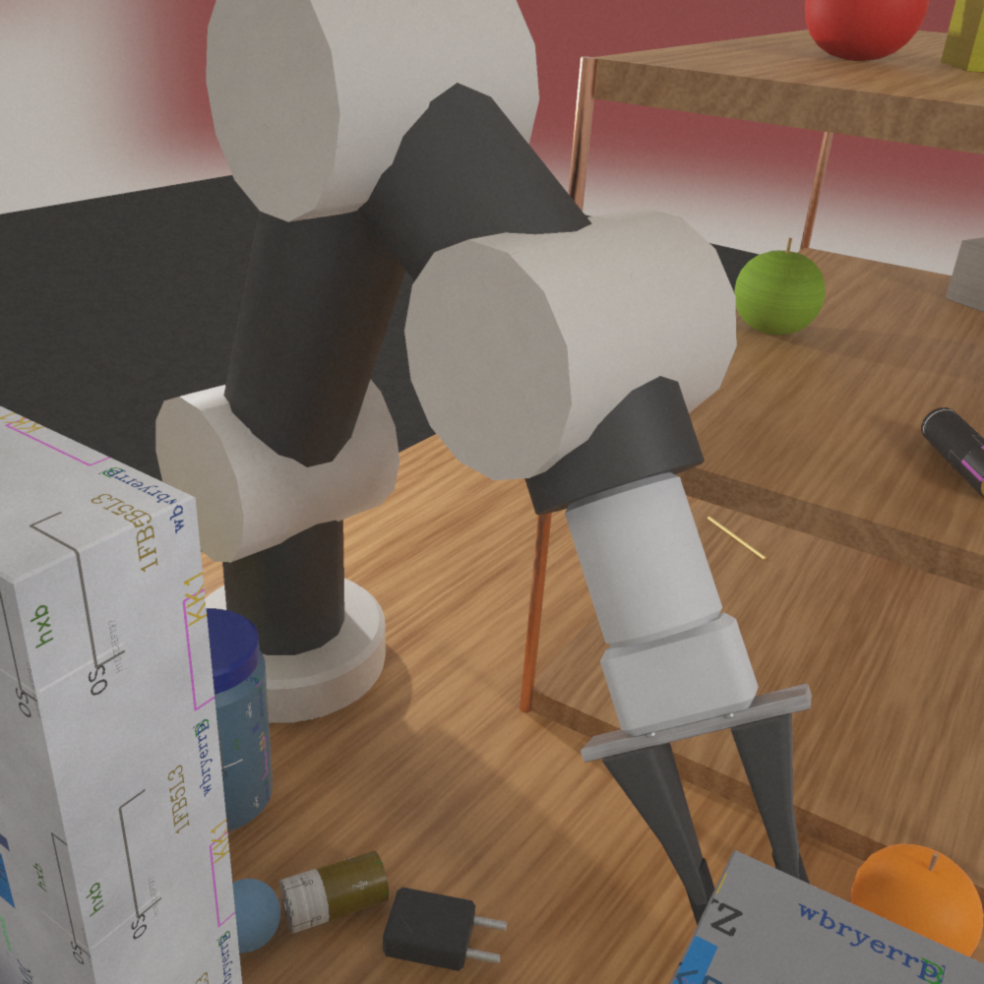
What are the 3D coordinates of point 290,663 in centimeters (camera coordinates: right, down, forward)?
(-12.6, 10.8, 63.0)

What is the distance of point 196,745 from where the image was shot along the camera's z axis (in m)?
0.31

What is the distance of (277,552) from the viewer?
0.60 meters

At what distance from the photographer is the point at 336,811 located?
1.880 ft

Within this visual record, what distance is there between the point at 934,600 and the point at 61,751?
0.68 m

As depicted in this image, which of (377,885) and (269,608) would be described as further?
(269,608)

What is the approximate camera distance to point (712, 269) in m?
0.43

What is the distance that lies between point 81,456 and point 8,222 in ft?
16.40

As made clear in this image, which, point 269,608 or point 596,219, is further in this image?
point 269,608

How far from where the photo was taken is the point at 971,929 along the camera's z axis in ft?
1.57

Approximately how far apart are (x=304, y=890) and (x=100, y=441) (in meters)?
2.53

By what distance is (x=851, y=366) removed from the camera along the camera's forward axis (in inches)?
26.23

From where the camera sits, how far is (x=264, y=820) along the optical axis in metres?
0.56

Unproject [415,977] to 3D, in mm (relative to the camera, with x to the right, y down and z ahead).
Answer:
(-37, 234, 485)

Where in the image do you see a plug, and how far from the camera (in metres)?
[435,930], 0.489 metres

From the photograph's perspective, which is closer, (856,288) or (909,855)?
(909,855)

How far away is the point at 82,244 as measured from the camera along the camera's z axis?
4.42 metres

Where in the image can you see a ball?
(255, 913)

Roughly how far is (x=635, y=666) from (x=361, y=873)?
0.19 metres
